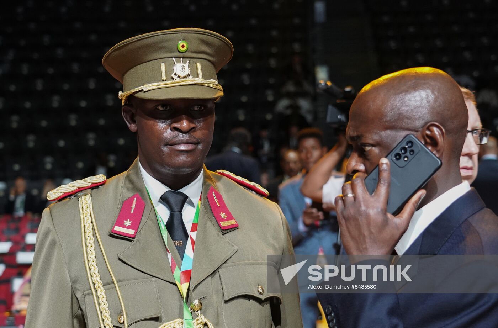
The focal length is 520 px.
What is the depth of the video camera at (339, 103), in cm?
203.7
